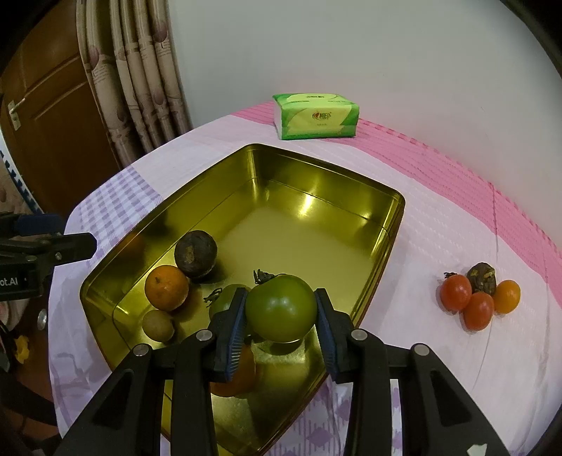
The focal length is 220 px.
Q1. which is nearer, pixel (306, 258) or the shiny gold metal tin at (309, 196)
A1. Pixel (306, 258)

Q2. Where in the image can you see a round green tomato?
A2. (281, 308)

